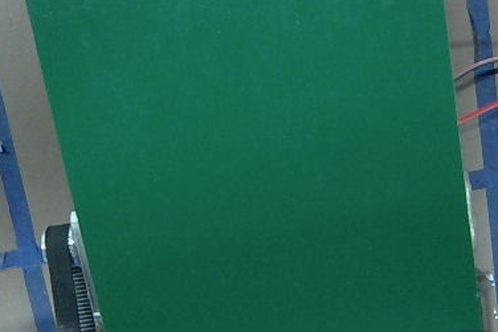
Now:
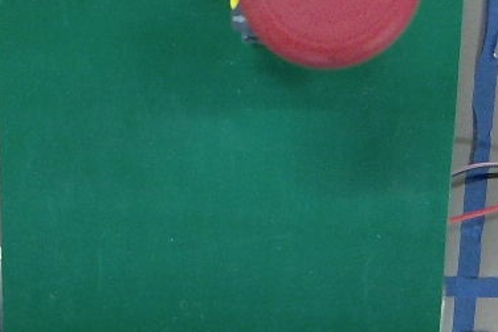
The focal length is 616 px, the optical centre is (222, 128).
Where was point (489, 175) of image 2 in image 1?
[495, 70]
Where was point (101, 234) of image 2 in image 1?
[157, 183]
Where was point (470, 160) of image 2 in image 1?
[475, 60]
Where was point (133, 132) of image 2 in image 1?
[166, 89]
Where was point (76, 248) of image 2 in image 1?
[138, 198]
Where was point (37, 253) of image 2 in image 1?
[107, 209]
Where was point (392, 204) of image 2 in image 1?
[405, 106]
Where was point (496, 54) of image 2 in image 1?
out of view
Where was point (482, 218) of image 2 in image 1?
[497, 111]
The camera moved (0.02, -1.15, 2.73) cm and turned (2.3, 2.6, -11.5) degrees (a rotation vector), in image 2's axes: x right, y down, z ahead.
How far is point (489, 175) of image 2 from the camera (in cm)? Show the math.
Match in image 1: (495, 70)
Lens distortion: small
With the camera's turn undone = (495, 70) rotated by (-2.3, -2.6, 11.5) degrees = (466, 147)
Shift in y = 147 − 175 = -28 px
Pixels from centre = 147 − 128 = 19 px
Depth = (focal length × move down − pixels from centre × move ahead) ÷ shift = (616 × (-1.15) − 19 × 2.73) ÷ (-28) = (-708.4 − 51.87) ÷ (-28) = -760.27 ÷ (-28) = 27.2 cm
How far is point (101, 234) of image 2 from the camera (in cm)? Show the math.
Match in image 1: (157, 183)
Lens distortion: small
With the camera's turn undone = (157, 183) rotated by (-2.3, -2.6, 11.5) degrees = (116, 191)
Shift in y = 191 − 234 = -43 px
Pixels from centre = 191 − 128 = 63 px
Depth = (focal length × move down − pixels from centre × move ahead) ÷ shift = (616 × (-1.15) − 63 × 2.73) ÷ (-43) = (-708.4 − 171.99) ÷ (-43) = -880.39 ÷ (-43) = 20.5 cm
